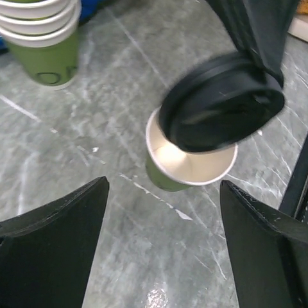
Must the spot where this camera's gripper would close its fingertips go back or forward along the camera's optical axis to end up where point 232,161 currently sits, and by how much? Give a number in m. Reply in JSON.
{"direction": "forward", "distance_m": 0.080}

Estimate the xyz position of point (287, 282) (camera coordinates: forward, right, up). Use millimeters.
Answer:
(60, 33, -32)

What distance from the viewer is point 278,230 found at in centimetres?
7.3

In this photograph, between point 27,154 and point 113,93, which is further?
point 113,93

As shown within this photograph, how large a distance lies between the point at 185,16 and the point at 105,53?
16.2 cm

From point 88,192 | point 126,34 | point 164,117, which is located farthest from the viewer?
point 126,34

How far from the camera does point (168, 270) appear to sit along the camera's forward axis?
0.294 meters

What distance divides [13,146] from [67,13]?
0.166 m

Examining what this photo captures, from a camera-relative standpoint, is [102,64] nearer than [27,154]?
No

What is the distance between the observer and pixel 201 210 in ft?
1.061

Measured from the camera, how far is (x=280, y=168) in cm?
36.3

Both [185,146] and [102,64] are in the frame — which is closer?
[185,146]

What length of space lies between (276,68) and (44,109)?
288 millimetres

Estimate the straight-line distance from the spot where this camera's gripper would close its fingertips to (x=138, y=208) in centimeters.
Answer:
17.1

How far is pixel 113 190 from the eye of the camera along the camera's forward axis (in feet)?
1.028

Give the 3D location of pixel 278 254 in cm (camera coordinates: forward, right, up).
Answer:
(6.4, 3.3, -2.7)

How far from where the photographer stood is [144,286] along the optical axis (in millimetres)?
285

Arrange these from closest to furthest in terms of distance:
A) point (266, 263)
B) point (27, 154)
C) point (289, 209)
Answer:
1. point (266, 263)
2. point (27, 154)
3. point (289, 209)

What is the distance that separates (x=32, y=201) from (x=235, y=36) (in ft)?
0.886

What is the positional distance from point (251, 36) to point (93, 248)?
5.47 inches

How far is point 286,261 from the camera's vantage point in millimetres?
60

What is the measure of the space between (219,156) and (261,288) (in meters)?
0.167

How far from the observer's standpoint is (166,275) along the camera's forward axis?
0.292 meters

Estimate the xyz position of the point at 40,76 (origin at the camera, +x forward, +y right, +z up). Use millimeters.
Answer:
(306, -133, 92)

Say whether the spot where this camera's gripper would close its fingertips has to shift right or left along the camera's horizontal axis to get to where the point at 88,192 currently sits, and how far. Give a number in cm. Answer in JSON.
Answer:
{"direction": "left", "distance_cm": 3.6}

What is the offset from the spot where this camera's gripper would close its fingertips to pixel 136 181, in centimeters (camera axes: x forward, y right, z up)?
(17.3, -2.7, -1.6)

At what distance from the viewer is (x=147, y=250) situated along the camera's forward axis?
297 mm
